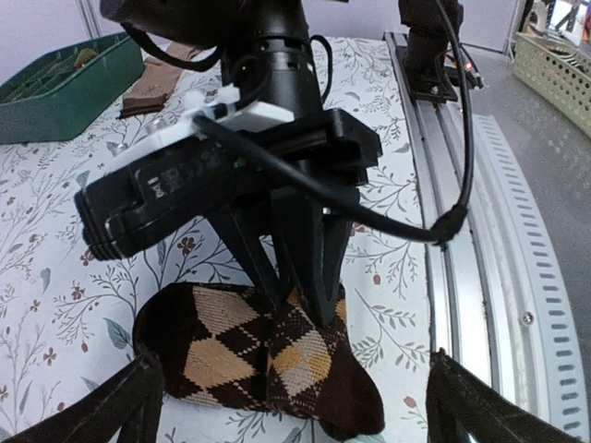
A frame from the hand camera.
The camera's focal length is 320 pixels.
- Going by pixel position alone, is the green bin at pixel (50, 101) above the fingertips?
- Yes.
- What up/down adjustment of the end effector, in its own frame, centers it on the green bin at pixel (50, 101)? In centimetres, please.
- In the gripper's own frame, the vertical correction needed to align with the green bin at pixel (50, 101) is 9.0 cm up.
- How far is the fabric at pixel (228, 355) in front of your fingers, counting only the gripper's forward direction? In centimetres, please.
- About 5.5 cm.
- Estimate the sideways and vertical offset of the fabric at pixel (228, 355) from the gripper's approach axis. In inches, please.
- The alignment correction needed for the fabric at pixel (228, 355) in the gripper frame is 1.5 in to the left and 2.3 in down.
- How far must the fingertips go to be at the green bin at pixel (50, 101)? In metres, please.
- The fingertips are 0.431 m from the green bin at pixel (50, 101).
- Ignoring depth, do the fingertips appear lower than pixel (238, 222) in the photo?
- Yes.
